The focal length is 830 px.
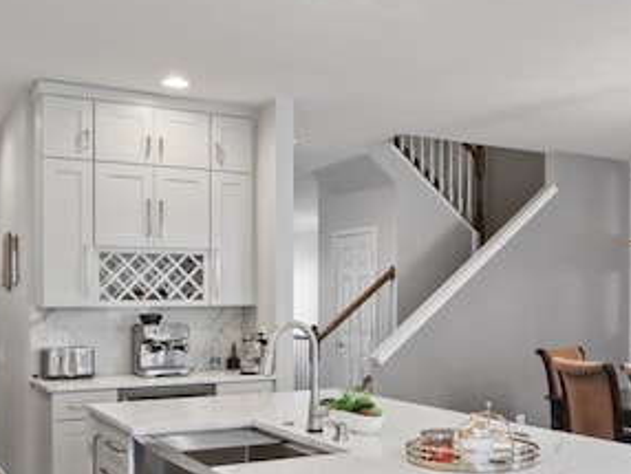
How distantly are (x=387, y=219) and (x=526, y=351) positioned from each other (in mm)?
1703

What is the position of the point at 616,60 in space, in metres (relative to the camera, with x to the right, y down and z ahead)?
(1.61, -0.94, 4.47)

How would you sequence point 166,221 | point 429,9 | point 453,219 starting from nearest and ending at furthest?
1. point 429,9
2. point 166,221
3. point 453,219

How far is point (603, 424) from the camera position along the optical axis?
4.47 metres

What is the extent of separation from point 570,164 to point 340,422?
5.14 m

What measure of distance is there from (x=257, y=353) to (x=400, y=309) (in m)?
2.34

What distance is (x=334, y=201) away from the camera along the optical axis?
8435mm

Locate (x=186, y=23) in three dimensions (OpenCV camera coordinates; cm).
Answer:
(-58, -97, 397)

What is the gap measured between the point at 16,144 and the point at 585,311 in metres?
4.85

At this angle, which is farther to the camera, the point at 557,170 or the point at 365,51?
the point at 557,170

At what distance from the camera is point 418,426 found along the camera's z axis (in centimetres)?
302

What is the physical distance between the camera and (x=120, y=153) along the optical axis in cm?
520

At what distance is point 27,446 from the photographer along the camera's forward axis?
518 centimetres

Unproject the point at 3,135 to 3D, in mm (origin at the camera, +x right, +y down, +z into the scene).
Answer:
(-2214, -704, 6177)

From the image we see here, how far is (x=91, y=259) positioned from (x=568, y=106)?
320cm

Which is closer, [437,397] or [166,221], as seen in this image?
[166,221]

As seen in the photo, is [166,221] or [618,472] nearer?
[618,472]

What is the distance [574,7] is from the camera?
369 centimetres

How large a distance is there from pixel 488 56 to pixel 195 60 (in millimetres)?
1540

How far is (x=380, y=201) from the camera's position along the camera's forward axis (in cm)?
760

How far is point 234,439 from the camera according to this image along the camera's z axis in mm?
3153

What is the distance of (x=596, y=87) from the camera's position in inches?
198

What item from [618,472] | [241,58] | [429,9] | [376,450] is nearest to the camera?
[618,472]
